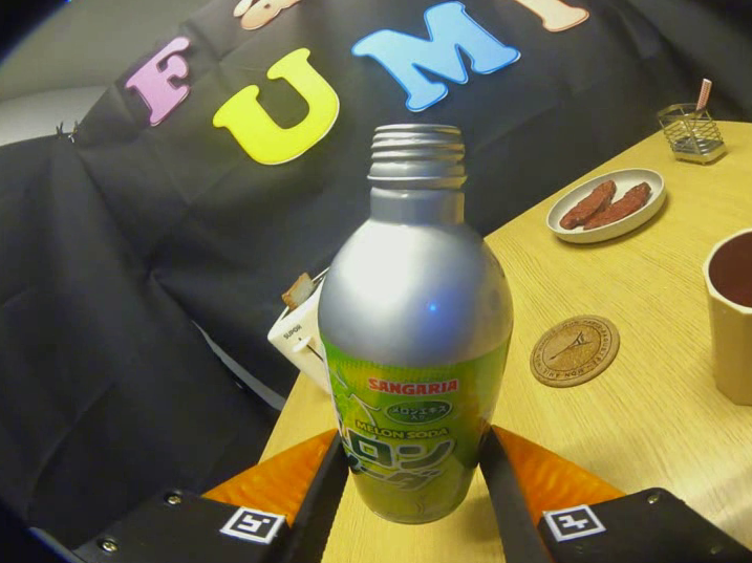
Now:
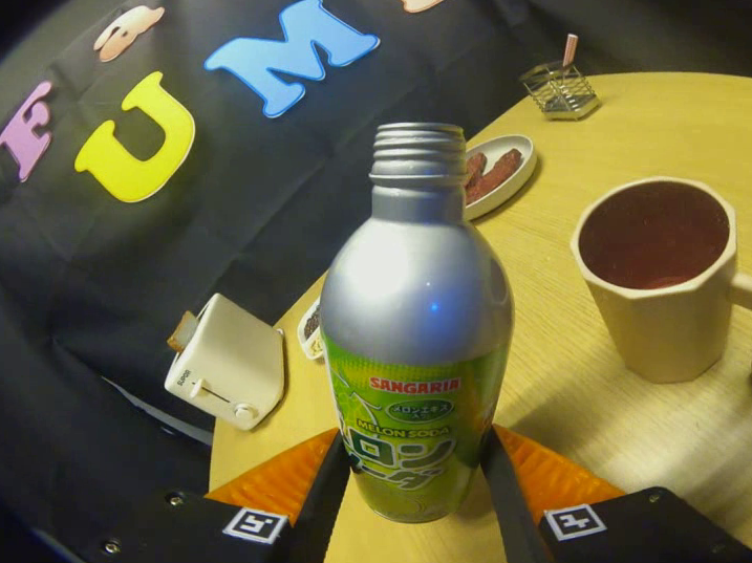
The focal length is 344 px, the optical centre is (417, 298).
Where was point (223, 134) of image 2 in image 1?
[365, 117]
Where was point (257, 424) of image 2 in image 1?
hidden
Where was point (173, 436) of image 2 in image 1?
[245, 394]
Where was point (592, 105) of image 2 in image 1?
[719, 151]
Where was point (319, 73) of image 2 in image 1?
[462, 77]
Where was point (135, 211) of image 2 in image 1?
[268, 172]
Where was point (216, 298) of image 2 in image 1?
hidden
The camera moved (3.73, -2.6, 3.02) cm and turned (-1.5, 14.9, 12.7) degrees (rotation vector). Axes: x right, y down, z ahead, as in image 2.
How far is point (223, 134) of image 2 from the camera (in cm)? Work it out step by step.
Match in image 1: (365, 117)
Lens distortion: too large to triangulate
Estimated depth ≈ 57.3 cm
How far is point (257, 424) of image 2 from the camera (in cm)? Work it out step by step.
Match in image 1: hidden, so can't triangulate
Estimated depth ≈ 42.5 cm
